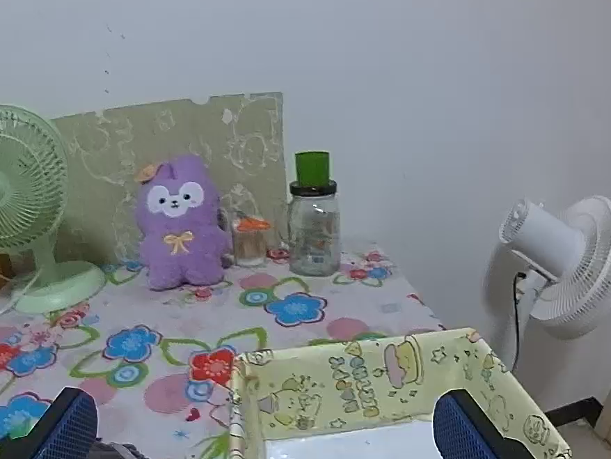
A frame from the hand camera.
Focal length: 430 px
Comparing the white floor fan at (582, 256) and the green desk fan at (2, 159), the smaller distance from the camera belongs to the green desk fan.
Width-wise, the purple plush toy at (184, 244) comes in at 12.8 cm.
From where the picture was taken, the purple plush toy at (184, 244) is about 64.1 cm away.
